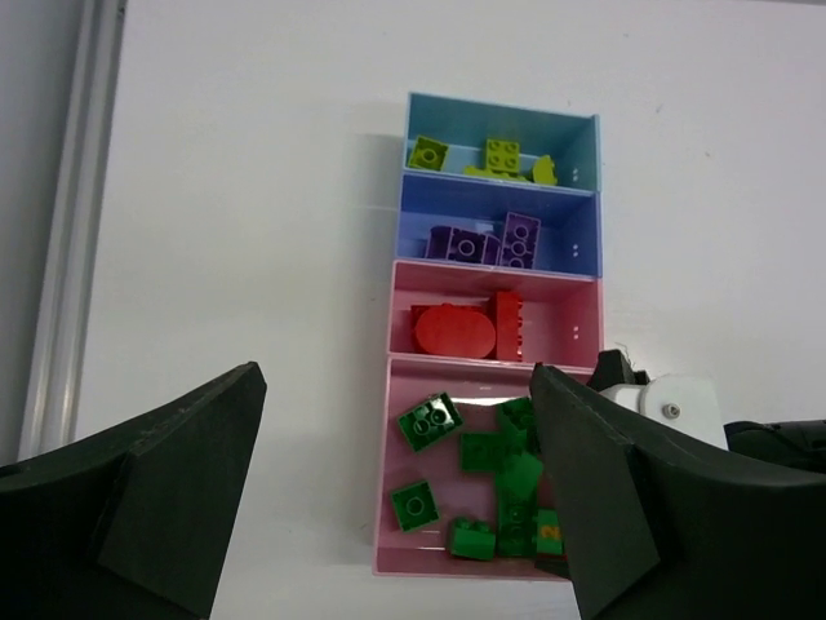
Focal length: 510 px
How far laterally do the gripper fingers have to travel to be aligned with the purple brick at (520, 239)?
Approximately 10.1 cm right.

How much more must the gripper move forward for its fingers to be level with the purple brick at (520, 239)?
About 25.8 cm.

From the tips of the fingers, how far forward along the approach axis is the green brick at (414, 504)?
That'd be 5.7 cm.

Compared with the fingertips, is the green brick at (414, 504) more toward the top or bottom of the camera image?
The green brick at (414, 504) is nearer the bottom of the camera image than the fingertips.

